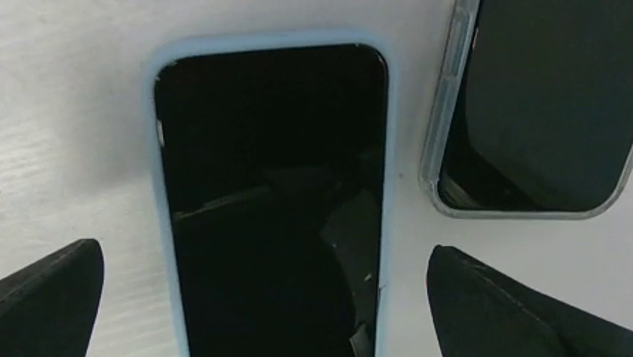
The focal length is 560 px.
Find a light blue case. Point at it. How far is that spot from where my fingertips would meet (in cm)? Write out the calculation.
Where the fingertips would meet: at (265, 255), depth: about 14.9 cm
Light blue case: at (180, 50), depth: about 16.1 cm
Ahead = object depth - fingertip depth = 16.1 - 14.9 = 1.2 cm
Right of the fingertips: about -2.5 cm
Down from the fingertips: about -5.7 cm
Straight-line distance = sqrt(ahead^2 + right^2 + down^2) = sqrt(1.2^2 + (-2.5)^2 + (-5.7)^2) = 6.3 cm
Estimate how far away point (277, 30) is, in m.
0.166
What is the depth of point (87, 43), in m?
0.158
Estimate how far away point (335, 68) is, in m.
0.166
